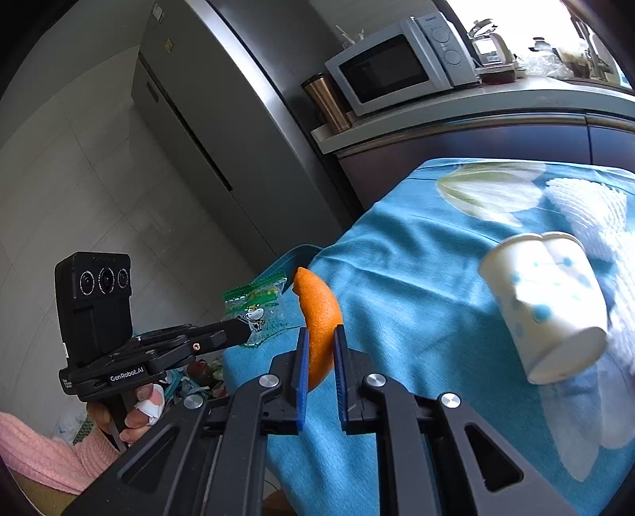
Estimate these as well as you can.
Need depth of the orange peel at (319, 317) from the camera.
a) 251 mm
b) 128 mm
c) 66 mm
b
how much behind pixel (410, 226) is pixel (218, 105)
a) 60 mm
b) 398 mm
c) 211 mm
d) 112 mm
b
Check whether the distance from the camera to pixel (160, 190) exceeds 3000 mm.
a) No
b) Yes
a
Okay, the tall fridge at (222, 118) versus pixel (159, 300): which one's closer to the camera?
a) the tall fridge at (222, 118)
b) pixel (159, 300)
a
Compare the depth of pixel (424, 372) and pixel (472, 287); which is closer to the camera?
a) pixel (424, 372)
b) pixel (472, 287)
a
